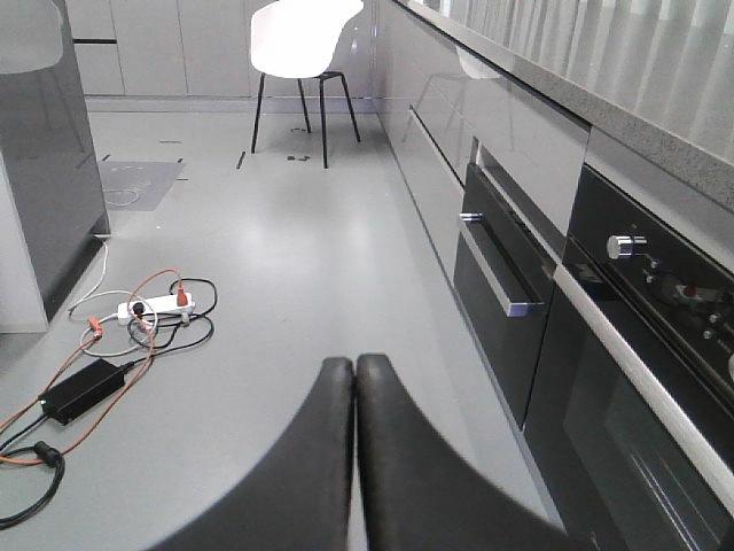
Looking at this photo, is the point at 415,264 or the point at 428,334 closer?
the point at 428,334

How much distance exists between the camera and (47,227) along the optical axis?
5.538 feet

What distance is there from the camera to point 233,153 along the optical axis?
3.092 metres

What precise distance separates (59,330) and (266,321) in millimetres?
595

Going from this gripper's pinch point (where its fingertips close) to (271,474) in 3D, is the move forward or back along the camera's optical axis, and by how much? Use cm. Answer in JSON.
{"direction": "back", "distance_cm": 4.6}

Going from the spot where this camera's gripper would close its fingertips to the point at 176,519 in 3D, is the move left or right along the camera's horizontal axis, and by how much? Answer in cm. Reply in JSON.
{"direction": "left", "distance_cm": 34.9}

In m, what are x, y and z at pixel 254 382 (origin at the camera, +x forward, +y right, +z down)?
(1.481, -0.258, 0.342)

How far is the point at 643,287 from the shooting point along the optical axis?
2.304 ft

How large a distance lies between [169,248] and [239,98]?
6.402ft

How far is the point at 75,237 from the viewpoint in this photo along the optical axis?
6.185 ft

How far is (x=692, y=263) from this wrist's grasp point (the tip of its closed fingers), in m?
0.613

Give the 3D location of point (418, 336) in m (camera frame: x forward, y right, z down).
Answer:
(1.677, 0.192, 0.253)

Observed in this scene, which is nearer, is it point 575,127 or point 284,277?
point 575,127

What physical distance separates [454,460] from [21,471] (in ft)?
4.663

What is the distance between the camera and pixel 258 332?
167.8 centimetres

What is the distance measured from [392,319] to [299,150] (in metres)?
1.653

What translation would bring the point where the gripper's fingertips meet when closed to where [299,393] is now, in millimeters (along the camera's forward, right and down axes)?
(1334, -136, 333)

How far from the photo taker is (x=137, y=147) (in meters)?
3.133

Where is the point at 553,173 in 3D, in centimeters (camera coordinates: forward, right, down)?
(95.5, 33.6, -13.0)

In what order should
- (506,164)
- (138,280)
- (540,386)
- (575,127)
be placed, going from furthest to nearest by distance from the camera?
(138,280), (506,164), (540,386), (575,127)

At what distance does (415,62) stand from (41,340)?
5.311ft

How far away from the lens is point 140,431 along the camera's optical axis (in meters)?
1.326

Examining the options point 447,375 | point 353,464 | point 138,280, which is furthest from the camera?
point 138,280

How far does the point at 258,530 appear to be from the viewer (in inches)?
2.40

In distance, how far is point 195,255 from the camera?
2082mm

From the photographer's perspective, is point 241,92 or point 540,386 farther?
point 241,92

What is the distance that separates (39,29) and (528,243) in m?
1.500
